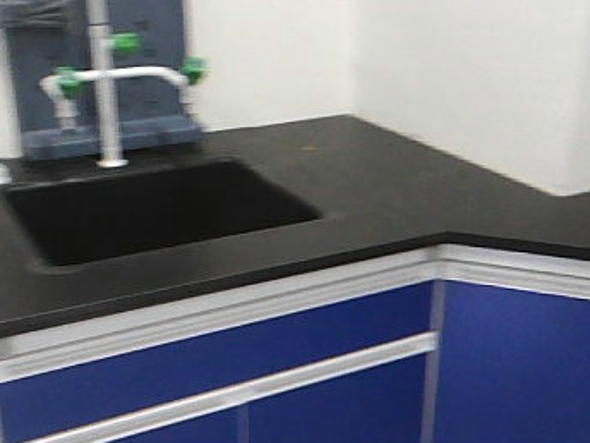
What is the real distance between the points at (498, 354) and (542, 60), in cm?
54.7
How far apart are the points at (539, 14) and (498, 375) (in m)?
0.66
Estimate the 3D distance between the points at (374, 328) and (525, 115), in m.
0.52
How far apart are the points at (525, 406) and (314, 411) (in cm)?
40.7
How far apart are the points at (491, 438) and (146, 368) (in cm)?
70.1
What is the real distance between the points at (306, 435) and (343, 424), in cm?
7.4
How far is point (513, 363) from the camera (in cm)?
151.6
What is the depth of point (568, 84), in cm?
151.3
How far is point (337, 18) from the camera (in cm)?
200.2
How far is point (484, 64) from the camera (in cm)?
168.6
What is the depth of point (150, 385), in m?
1.30
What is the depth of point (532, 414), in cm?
156.6
